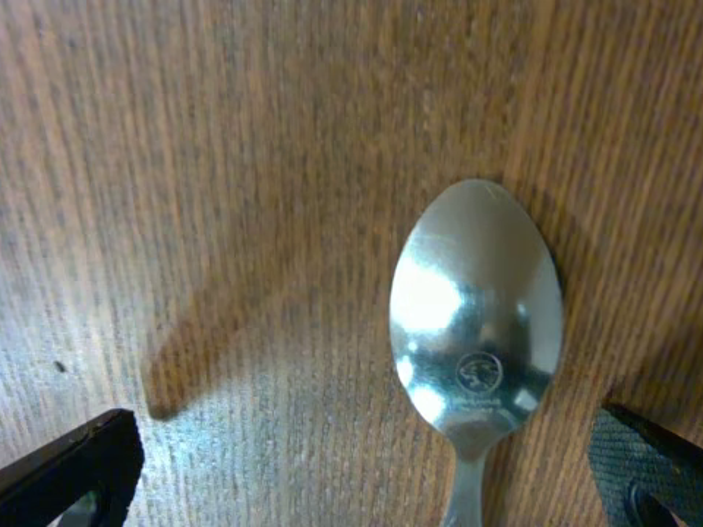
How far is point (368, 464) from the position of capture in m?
0.104

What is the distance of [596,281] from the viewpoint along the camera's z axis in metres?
0.084

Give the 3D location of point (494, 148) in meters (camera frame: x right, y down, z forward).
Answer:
(0.023, -0.019, 0.077)

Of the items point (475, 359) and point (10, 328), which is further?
point (10, 328)

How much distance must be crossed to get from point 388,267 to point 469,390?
0.083 feet

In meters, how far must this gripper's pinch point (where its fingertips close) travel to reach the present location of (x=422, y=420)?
0.013

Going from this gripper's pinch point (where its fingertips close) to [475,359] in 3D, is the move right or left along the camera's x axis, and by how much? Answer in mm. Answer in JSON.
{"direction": "right", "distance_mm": 17}

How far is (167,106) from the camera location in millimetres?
79

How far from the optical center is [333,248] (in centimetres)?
8.6

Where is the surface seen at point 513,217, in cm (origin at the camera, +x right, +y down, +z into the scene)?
(2.7, -0.8, 7.7)

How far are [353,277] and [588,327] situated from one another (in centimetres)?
4.5

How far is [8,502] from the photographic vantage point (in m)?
0.063

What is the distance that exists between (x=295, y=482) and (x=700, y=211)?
0.320ft

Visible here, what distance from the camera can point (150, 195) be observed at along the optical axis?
0.085m

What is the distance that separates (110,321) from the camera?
0.315 feet

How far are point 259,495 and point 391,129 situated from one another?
0.286ft

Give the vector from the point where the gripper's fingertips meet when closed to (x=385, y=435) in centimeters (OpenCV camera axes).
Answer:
(0.5, 0.3, 0.6)

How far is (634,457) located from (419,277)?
48 millimetres

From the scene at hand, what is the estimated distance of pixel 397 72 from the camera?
0.243 feet

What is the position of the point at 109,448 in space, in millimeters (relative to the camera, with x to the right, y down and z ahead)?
(-43, 33, 86)

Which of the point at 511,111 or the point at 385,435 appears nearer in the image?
the point at 511,111

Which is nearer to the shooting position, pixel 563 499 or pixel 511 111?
pixel 511 111

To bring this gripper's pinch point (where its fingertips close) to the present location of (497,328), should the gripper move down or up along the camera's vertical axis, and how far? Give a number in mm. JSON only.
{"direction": "up", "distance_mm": 23}

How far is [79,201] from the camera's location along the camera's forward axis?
8.7 centimetres
